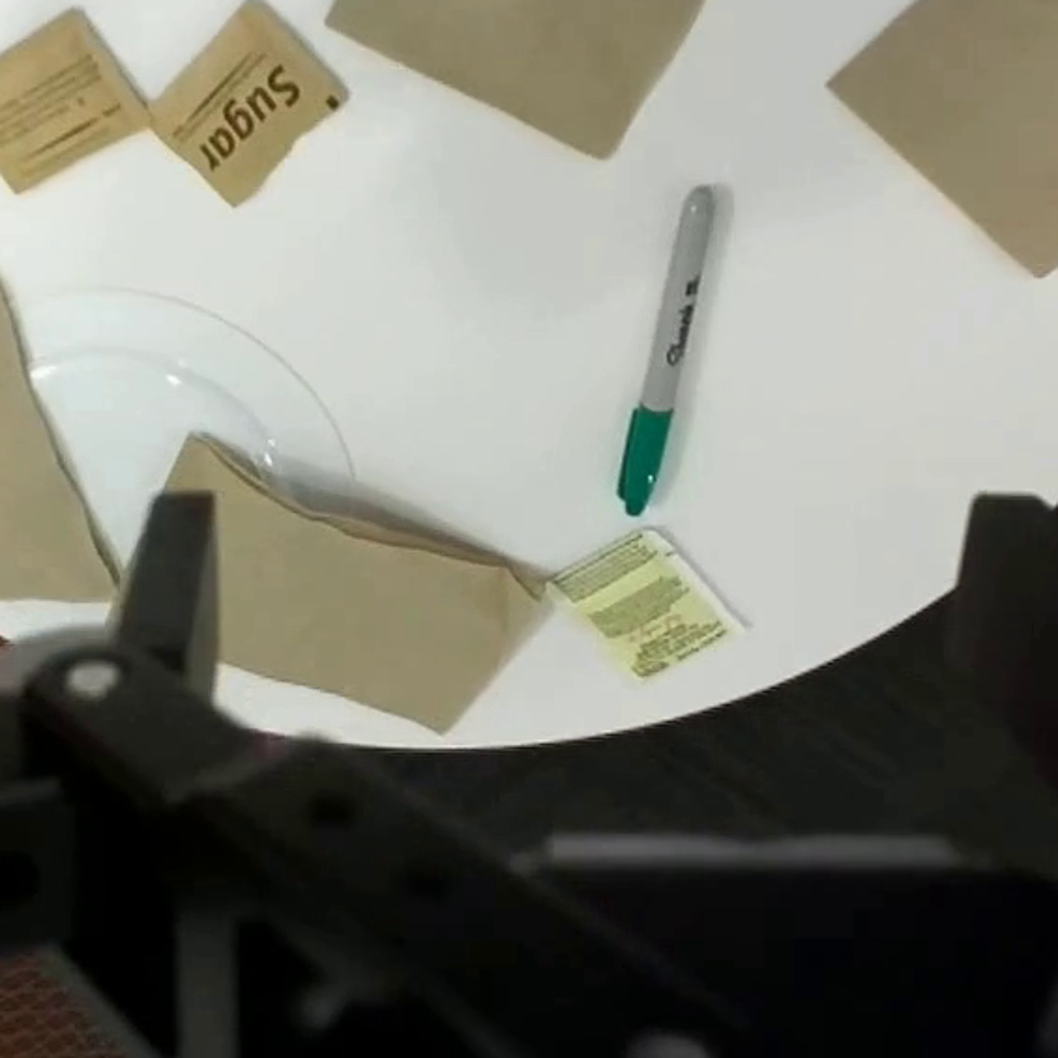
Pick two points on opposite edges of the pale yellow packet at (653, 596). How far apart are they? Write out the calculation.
Physical size ≈ 4.9 cm
Opposite edges: (601, 641), (688, 567)
Size in the image = √((688 - 601)² + (641 - 567)²) = 114 px
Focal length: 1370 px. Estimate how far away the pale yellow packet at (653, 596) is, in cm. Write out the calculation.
Depth = focal length × physical size / size in the image = 1370 × 4.9 / 114 = 58.9 cm
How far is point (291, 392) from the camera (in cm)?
53.3
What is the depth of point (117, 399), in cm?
54.2
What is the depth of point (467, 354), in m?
0.52
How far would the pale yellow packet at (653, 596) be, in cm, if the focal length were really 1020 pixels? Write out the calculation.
Depth = focal length × physical size / size in the image = 1020 × 4.9 / 114 = 43.8 cm
